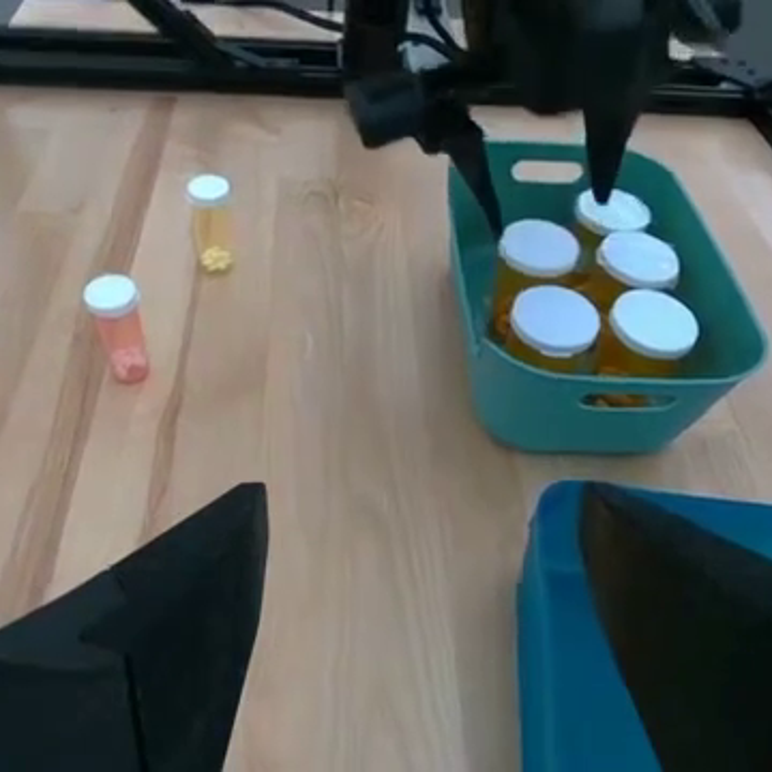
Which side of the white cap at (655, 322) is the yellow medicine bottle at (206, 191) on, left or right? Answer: left
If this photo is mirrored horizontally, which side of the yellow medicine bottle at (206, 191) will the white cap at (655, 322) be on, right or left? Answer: left
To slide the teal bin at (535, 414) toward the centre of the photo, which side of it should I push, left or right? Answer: right
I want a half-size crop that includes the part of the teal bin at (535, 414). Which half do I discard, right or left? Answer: left
